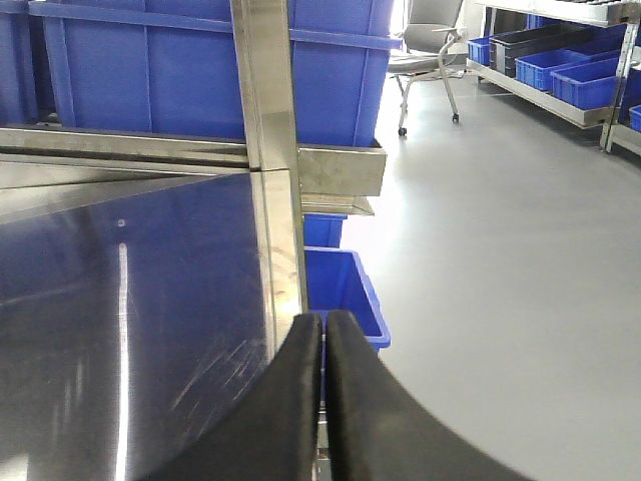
### Which is the more faraway one, point (x=599, y=301) or point (x=639, y=91)?
Point (x=639, y=91)

### Which is the more faraway one, point (x=43, y=378) or point (x=601, y=463)?
Point (x=601, y=463)

### Which is the more faraway one, point (x=480, y=148) or the small blue tub at (x=346, y=291)?
Point (x=480, y=148)

### Which is the more faraway one, point (x=546, y=174) or point (x=219, y=346)?
Point (x=546, y=174)

